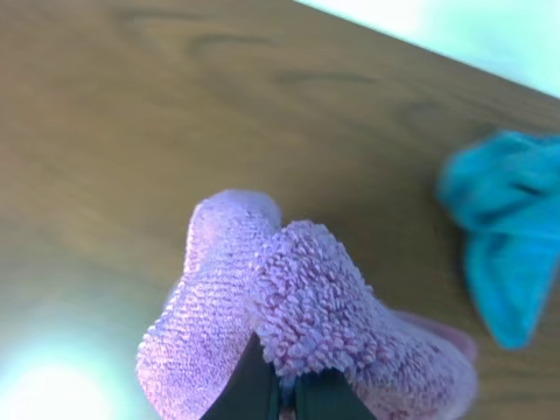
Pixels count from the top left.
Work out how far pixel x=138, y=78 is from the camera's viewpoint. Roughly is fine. 40 cm
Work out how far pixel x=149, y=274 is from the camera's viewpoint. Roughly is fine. 36 cm
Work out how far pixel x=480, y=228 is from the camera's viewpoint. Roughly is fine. 36 cm
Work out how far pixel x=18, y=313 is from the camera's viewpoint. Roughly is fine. 34 cm
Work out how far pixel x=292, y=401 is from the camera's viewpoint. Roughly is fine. 6 cm
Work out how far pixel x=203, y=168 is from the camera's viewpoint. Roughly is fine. 38 cm
